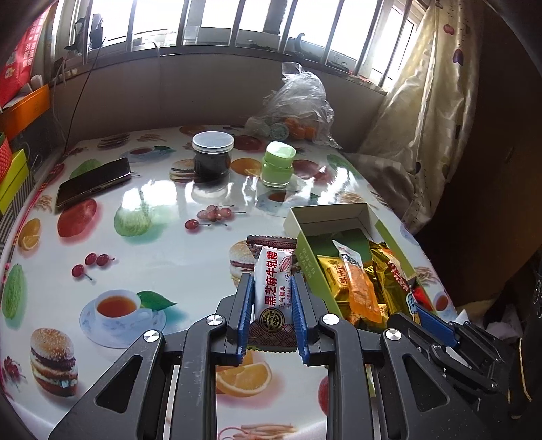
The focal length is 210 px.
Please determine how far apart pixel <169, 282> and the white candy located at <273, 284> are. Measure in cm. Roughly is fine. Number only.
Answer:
15
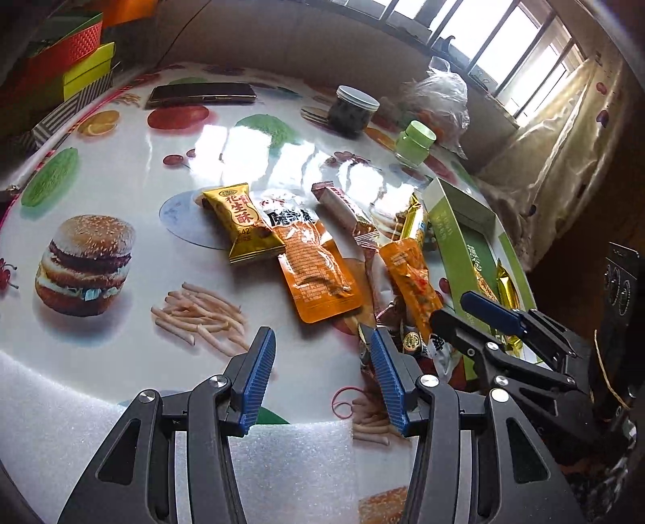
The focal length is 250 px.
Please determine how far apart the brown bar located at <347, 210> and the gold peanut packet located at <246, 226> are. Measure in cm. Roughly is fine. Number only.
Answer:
9
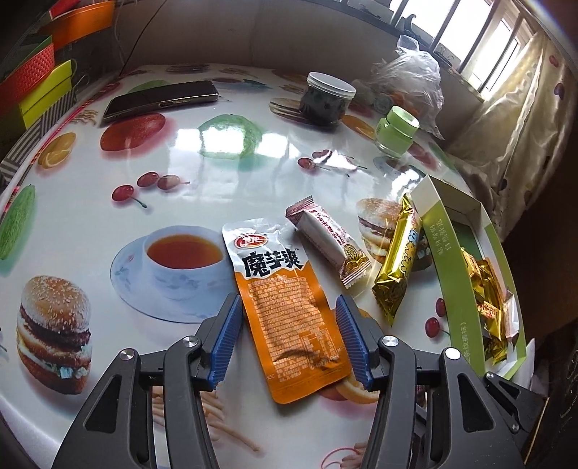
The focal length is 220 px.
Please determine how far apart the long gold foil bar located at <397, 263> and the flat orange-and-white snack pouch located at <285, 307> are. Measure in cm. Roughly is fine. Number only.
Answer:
9
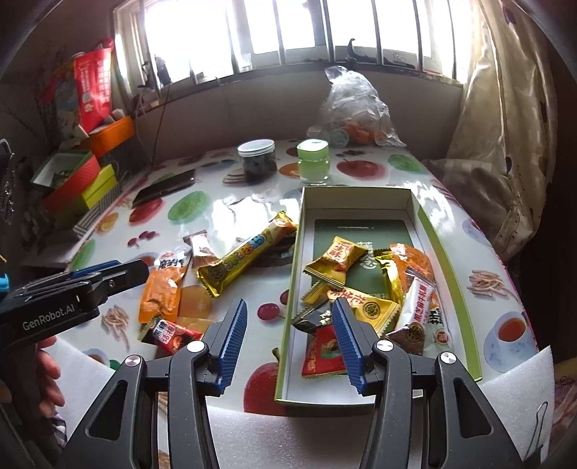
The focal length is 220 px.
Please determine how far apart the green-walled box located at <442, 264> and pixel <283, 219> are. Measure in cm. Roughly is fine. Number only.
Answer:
19
